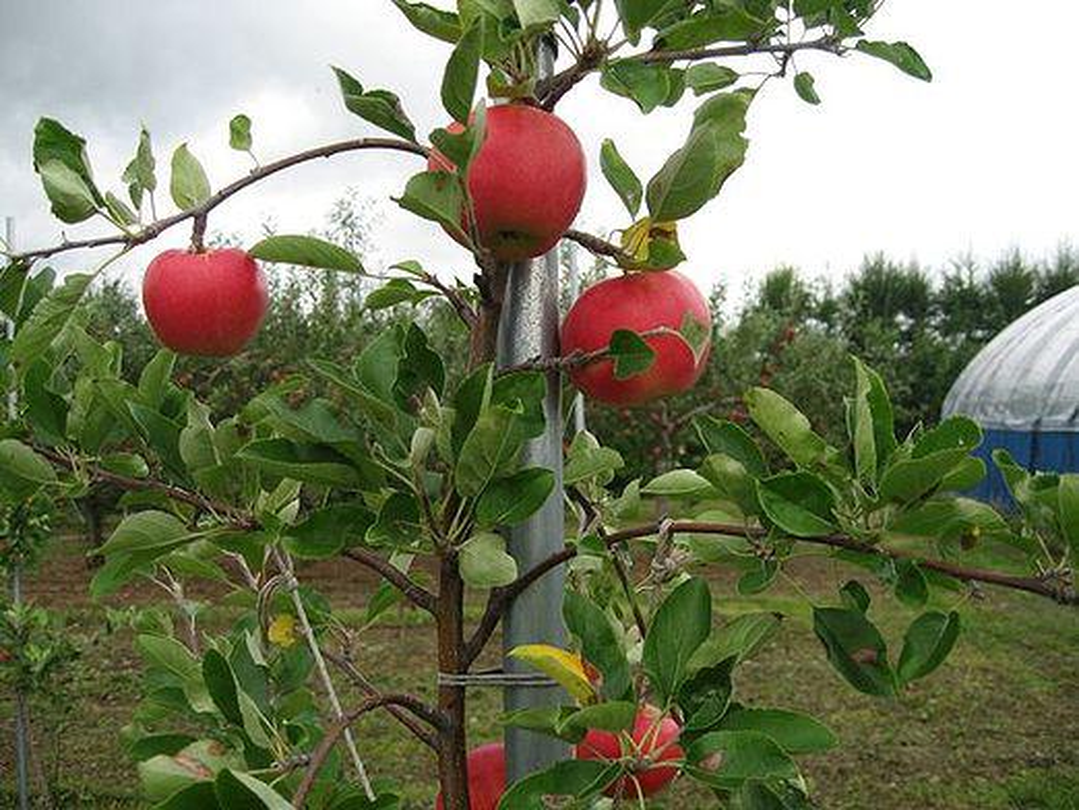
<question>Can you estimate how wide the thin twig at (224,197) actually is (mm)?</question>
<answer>around 7 mm</answer>
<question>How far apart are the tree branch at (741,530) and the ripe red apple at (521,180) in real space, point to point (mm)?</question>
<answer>around 214 mm</answer>
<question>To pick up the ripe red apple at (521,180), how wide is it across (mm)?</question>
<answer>around 83 mm</answer>
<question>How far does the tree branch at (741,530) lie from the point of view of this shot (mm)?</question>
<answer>around 946 mm</answer>
